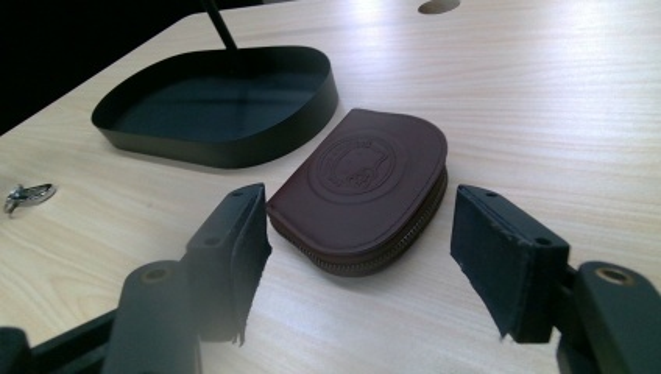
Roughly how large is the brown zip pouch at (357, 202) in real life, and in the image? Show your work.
True size ≈ 10.8 cm
Edges: (309, 256), (430, 123)
Apparent size = √((430 − 309)² + (256 − 123)²) = 180 px
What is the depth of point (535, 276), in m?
0.07
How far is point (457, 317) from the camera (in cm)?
15.7
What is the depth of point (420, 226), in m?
0.18
